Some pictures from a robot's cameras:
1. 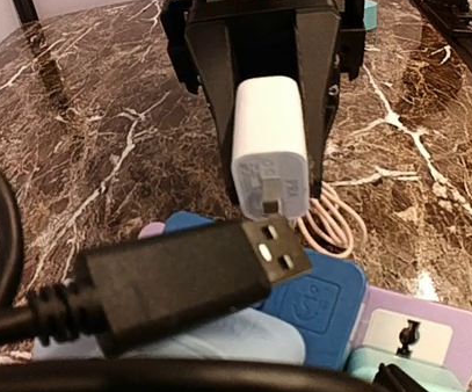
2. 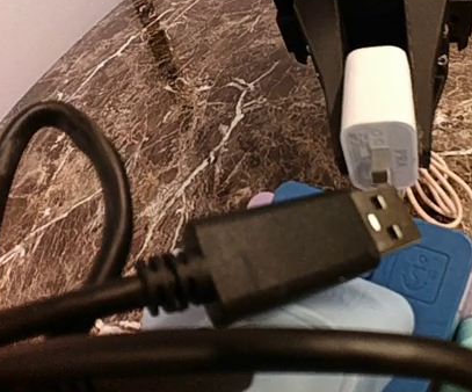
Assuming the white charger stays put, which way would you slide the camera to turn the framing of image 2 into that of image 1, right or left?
Right
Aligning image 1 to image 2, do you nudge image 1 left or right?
Right
